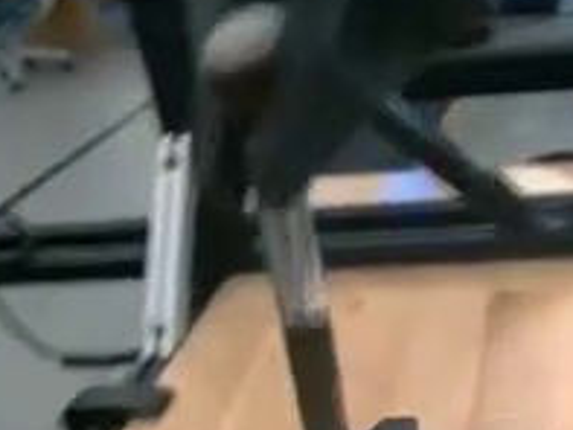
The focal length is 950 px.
Relative to the camera, is pixel [306, 114] nearer than pixel [50, 193]? Answer in JSON.
=> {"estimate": true}
Relative to the camera, is pixel [269, 167] nearer than pixel [478, 402]? Answer in JSON.
=> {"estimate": true}
Relative to the camera, is pixel [175, 373] nearer than pixel [111, 161]? Answer in JSON.
=> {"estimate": true}
distance from camera to pixel [126, 390]? I need it in centimeters. Answer in JSON.
=> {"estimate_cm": 56.7}
